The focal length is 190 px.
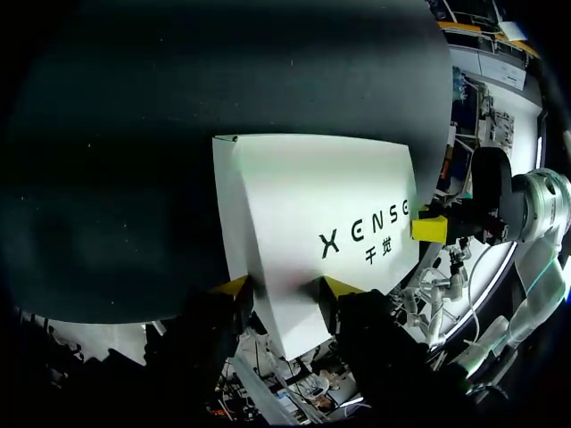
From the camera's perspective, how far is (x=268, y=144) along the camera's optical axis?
0.087 meters

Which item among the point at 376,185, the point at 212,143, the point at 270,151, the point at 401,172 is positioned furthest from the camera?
the point at 401,172

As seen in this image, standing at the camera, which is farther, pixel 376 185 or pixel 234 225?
pixel 376 185

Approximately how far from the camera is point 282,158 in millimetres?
92

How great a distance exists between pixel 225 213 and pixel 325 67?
0.484ft

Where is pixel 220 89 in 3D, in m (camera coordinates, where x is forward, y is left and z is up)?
(0.101, 0.044, 0.079)

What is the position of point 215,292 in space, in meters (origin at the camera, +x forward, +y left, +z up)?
(0.086, 0.037, -0.043)

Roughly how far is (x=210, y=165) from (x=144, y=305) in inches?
6.06

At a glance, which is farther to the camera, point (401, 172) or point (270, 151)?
point (401, 172)

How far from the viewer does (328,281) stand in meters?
0.099

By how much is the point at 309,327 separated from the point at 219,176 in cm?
11.2

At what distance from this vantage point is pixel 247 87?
0.109m

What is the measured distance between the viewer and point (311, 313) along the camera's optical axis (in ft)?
0.341

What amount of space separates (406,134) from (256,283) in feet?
0.980

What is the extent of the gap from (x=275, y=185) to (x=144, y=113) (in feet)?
0.316

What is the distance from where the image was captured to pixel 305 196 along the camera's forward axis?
9.9cm

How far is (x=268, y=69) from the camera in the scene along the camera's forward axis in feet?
0.357

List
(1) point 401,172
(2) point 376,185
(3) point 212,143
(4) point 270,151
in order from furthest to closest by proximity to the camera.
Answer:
1. (1) point 401,172
2. (2) point 376,185
3. (3) point 212,143
4. (4) point 270,151

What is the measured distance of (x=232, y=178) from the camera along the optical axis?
0.303ft

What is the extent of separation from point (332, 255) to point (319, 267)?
0.011 meters

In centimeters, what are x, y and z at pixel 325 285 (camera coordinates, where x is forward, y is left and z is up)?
(9.9, -2.2, -4.3)

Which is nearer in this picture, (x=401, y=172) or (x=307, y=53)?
(x=307, y=53)

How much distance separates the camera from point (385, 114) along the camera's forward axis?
19.5 centimetres
